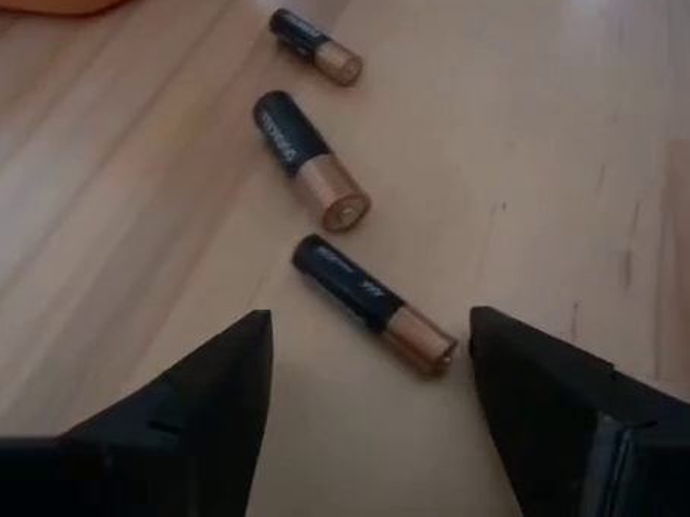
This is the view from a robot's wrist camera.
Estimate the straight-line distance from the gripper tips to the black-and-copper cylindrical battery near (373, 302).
7 millimeters
